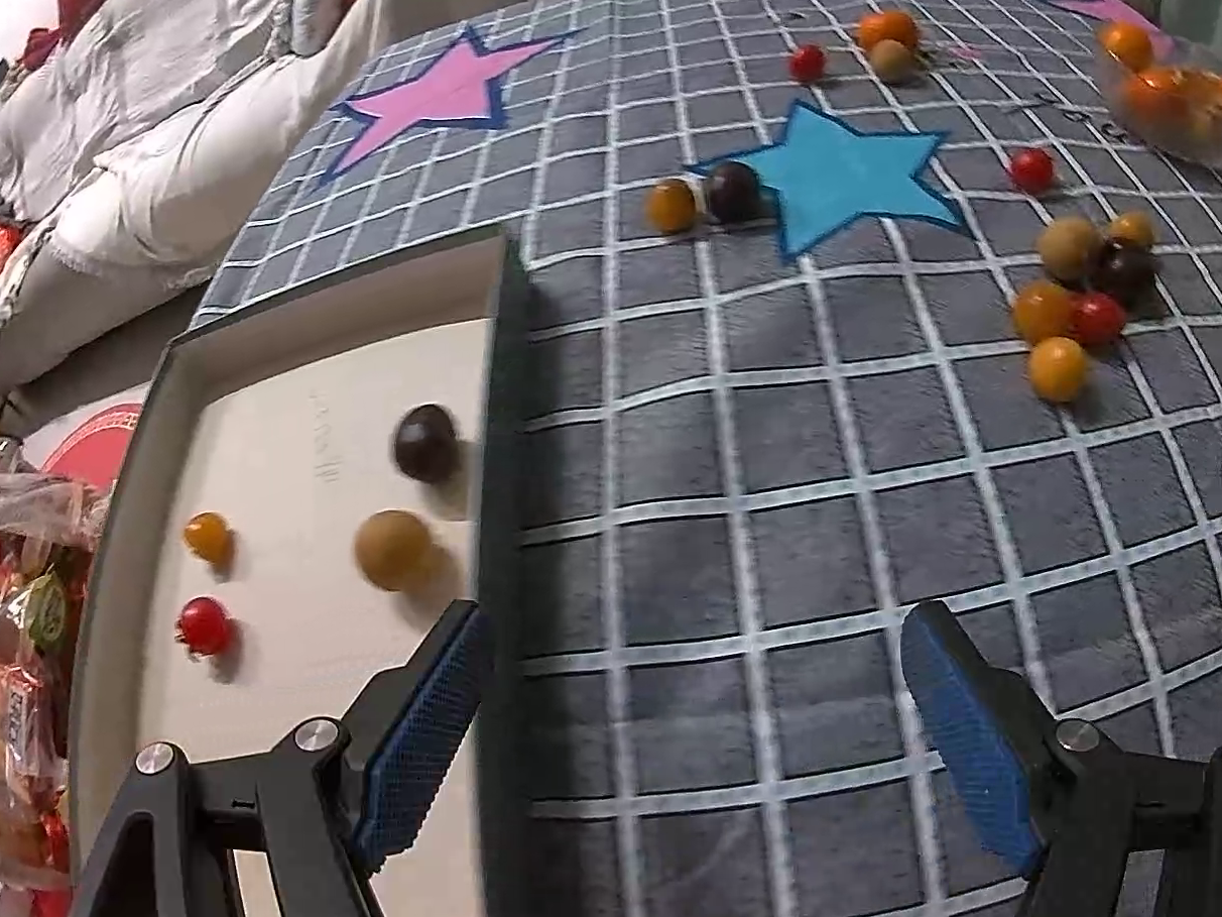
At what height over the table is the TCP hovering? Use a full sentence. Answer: The tool tip's height over the table is 1.7 inches.
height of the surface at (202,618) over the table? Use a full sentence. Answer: The surface at (202,618) is 0.8 inches above the table.
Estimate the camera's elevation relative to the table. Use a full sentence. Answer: The lens's height over the table is 6.8 inches.
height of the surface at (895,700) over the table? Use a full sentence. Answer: The surface at (895,700) is 0.0 inches above the table.
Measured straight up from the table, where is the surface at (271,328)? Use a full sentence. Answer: The surface at (271,328) is 0.8 inches above the table.
